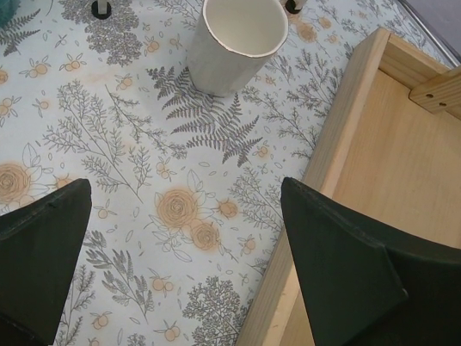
- Along the approach direction, how far must the gripper still advance to reach the white cup?
- 221 mm
- The white cup — left of the gripper or not?
- no
